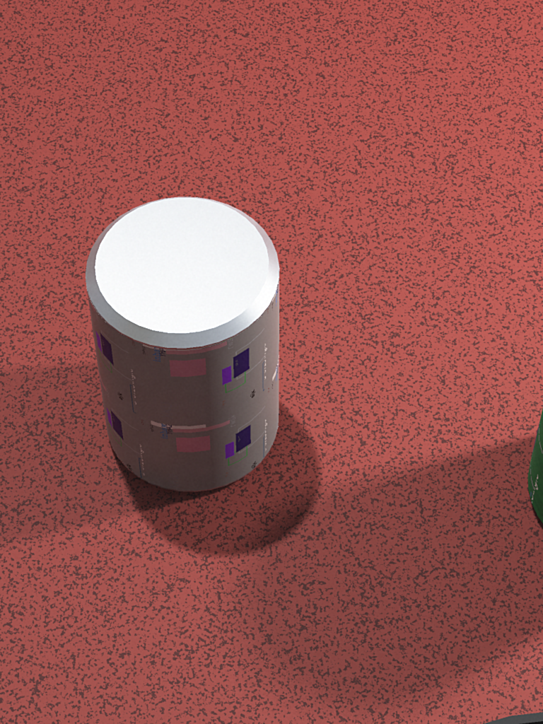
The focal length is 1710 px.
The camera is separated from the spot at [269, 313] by 64.9 cm.
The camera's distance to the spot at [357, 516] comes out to 71.4 cm.
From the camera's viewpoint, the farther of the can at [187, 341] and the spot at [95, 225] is the spot at [95, 225].
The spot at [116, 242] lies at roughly 65.7 cm from the camera.
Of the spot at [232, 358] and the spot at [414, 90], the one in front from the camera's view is the spot at [232, 358].
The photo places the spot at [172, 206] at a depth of 66.8 cm.
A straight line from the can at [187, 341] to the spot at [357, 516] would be 12.7 cm long.
